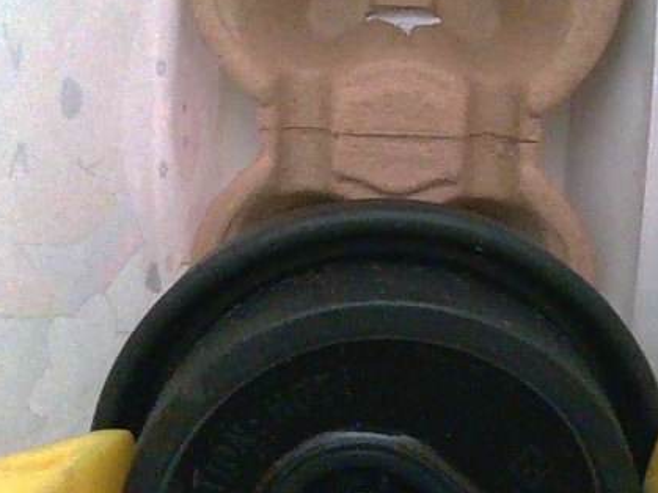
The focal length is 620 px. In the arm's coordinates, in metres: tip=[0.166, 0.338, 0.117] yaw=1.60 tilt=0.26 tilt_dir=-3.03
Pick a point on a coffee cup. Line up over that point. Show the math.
Coffee cup: pixel (387, 423)
Spot straight below the gripper: (398, 458)
Gap right in the picture ~ -0.002 m
Gap up in the picture ~ 0.005 m
Picture right, in the arm's axes = (cos(yaw), sin(yaw)) = (cos(1.60), sin(1.60)) = (-0.029, 1.000)
Picture up, in the arm's axes = (-sin(yaw), cos(yaw)) = (-1.000, -0.029)
Move = gap right * picture right + gap up * picture up = -0.002 * (-0.029, 1.000) + 0.005 * (-1.000, -0.029) = (-0.005, -0.002) m
Goal = tip + move = (0.166, 0.338) + (-0.005, -0.002) = (0.161, 0.336) m
Distance to move = sqrt((-0.005)**2 + (-0.002)**2) = 0.005 m
Lined up before moving (within 0.02 m)? 0.005 < 0.02, so yes
